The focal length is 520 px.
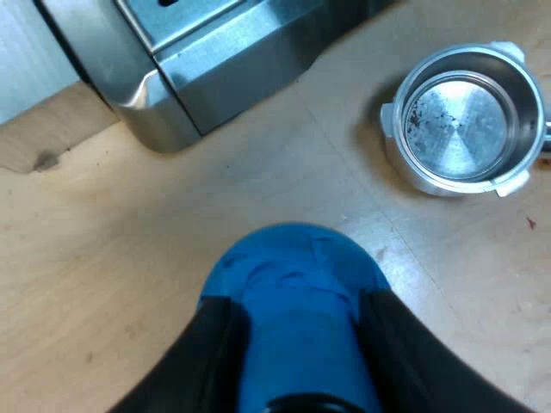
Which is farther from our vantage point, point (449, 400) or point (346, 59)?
point (346, 59)

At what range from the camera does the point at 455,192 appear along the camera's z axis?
0.206 metres

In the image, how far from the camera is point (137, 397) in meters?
0.078

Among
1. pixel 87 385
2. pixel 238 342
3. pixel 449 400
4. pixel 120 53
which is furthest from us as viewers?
pixel 87 385

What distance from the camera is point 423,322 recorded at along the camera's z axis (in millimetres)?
239

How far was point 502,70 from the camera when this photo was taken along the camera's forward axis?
0.694 feet

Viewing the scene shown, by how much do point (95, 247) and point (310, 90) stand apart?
12.3cm

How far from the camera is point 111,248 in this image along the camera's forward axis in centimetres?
23.8

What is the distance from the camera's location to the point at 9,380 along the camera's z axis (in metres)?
0.231

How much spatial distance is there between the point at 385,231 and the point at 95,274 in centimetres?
13.4

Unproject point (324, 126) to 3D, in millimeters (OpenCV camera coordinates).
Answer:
(20, -44, 246)

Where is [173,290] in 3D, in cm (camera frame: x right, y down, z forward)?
(-4.9, 3.2, 23.7)

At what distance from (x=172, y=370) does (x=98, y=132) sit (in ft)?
0.594

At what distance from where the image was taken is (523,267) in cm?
24.2

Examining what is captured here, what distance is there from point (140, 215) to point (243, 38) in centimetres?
9.4

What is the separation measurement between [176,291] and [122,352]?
0.116 ft

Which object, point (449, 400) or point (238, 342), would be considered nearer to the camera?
point (449, 400)

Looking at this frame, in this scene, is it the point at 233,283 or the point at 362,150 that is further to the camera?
the point at 362,150

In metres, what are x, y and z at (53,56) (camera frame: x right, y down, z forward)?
(-0.083, -0.060, 0.192)

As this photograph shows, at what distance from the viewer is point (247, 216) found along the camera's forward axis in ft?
0.791

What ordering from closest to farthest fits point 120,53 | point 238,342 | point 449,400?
point 449,400
point 238,342
point 120,53

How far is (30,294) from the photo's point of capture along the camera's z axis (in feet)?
0.771

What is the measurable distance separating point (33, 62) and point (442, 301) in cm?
19.5
